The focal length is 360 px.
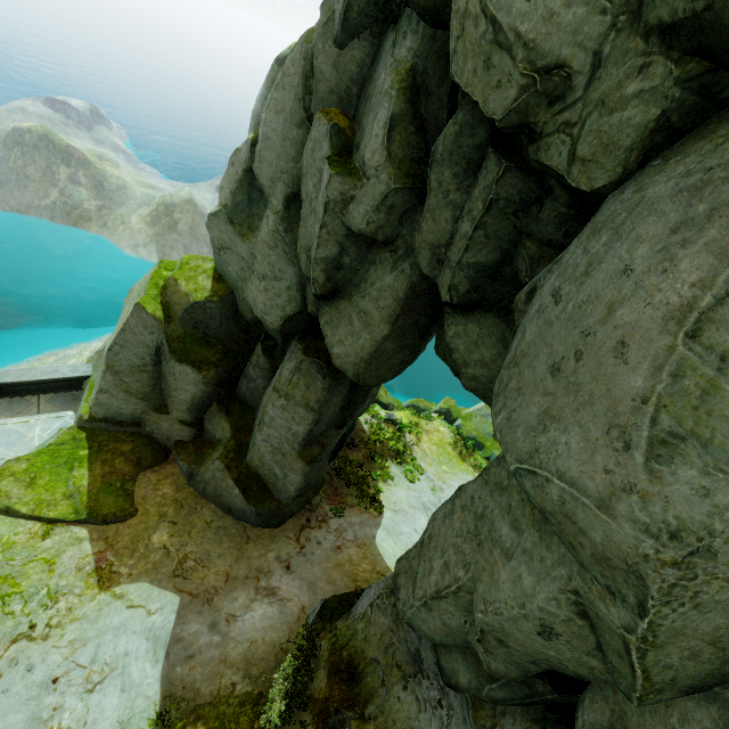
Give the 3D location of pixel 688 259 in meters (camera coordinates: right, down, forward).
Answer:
(1.87, -0.61, 2.10)

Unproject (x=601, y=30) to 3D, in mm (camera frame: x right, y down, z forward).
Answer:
(2003, -2820, 3074)

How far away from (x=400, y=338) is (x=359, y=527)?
28.6 ft

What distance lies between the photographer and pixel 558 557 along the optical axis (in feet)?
9.75

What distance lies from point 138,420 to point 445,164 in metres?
13.8

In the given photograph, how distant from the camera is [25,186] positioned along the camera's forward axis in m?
36.9

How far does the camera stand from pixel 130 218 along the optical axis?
40281 mm

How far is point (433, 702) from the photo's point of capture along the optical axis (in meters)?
5.95

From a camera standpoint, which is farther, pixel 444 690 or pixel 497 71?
pixel 444 690

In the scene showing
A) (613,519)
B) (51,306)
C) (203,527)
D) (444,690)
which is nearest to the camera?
(613,519)

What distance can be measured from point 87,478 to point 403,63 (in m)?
14.2

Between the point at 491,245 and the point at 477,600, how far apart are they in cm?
416

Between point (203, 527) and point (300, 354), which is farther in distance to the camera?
point (203, 527)

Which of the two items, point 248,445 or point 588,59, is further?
point 248,445

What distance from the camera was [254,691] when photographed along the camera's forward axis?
332 inches

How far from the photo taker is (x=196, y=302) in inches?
471

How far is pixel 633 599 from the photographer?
7.63ft

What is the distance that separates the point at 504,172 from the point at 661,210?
2.12 meters

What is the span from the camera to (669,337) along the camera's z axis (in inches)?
82.9

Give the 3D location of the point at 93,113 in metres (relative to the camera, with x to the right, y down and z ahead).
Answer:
(-37.92, -35.21, 51.09)

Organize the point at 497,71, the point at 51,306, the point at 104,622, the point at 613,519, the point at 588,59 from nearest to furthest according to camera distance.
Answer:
the point at 613,519 → the point at 588,59 → the point at 497,71 → the point at 104,622 → the point at 51,306

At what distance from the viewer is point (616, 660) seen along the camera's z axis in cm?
268

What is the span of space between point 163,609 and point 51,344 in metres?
26.8
